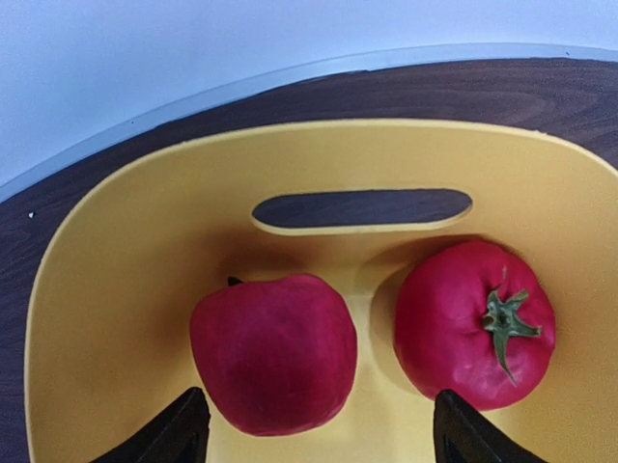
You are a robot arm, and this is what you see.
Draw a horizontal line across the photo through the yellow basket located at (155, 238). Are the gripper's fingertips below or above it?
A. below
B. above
A

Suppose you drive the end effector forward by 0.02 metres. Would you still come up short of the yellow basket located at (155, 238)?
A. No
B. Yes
B

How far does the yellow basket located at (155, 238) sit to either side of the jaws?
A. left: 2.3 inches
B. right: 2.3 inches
A

